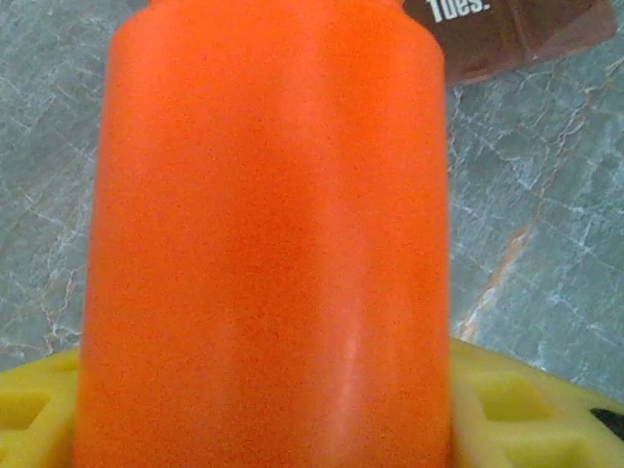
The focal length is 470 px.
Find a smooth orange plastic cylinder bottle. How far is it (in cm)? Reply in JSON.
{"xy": [267, 303], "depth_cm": 5.4}
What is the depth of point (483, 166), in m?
0.15
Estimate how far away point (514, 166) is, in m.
0.15
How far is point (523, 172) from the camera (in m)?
0.15
